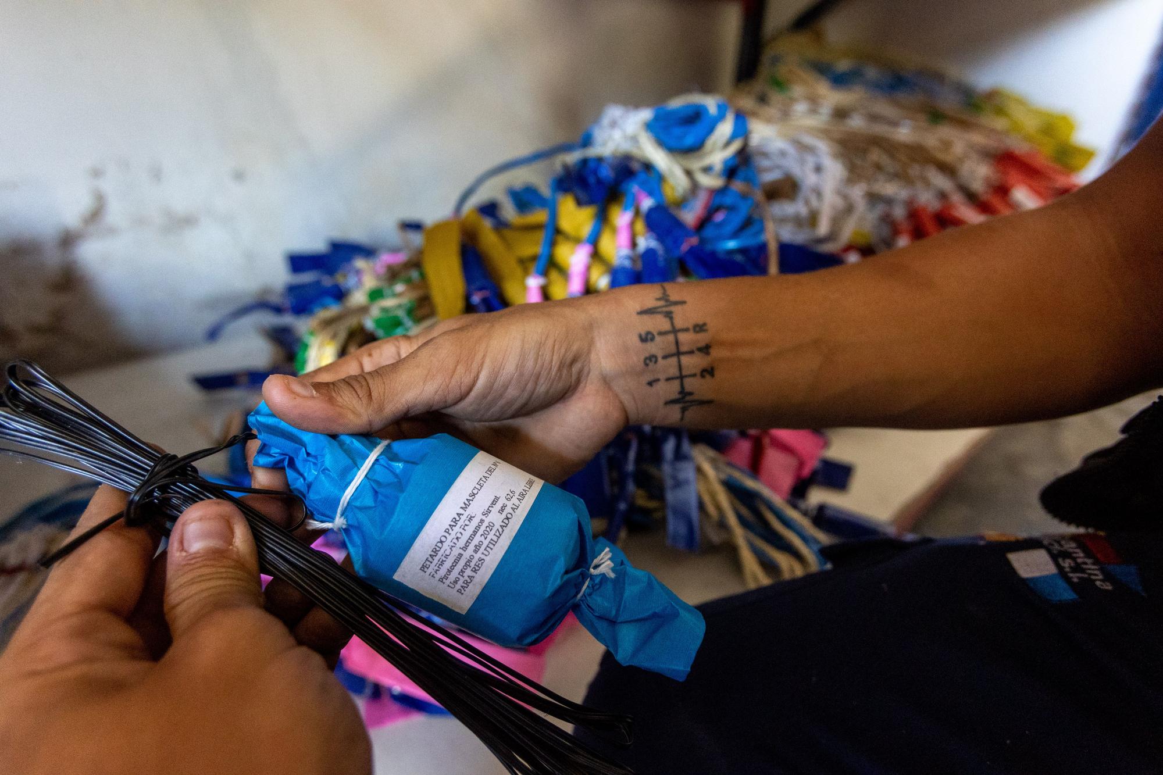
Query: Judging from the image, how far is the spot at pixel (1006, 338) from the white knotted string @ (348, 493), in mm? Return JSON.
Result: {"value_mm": 328}
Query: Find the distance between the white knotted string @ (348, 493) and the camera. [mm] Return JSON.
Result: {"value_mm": 269}
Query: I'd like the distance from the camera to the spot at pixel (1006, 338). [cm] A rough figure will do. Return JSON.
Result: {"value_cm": 38}
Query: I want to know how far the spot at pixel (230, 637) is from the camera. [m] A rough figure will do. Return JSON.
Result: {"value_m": 0.21}
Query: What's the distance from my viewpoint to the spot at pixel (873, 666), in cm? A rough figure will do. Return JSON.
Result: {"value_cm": 31}
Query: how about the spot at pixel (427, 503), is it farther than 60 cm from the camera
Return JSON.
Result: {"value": false}
